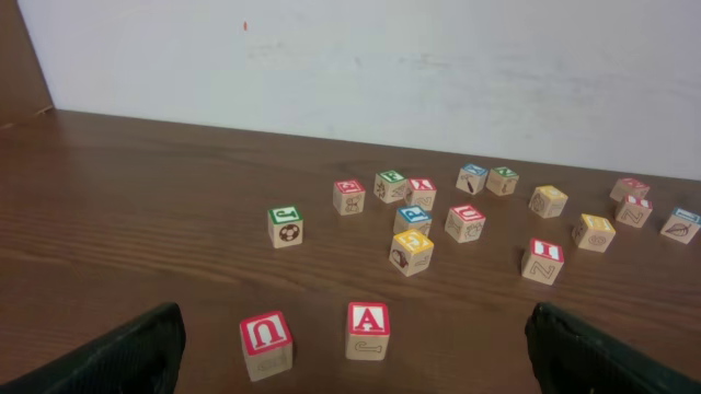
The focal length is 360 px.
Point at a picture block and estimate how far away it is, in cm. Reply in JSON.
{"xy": [286, 222], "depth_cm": 35.6}
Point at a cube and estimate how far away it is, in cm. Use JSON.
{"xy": [412, 246], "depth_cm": 34.3}
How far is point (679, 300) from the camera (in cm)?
35.5
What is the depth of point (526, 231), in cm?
43.5
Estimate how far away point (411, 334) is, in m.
0.29
